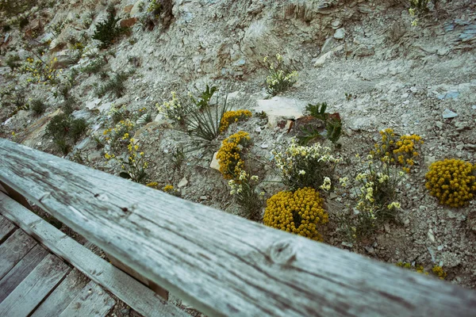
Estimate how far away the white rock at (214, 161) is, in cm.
380.1
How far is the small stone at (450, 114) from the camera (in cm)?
298.6
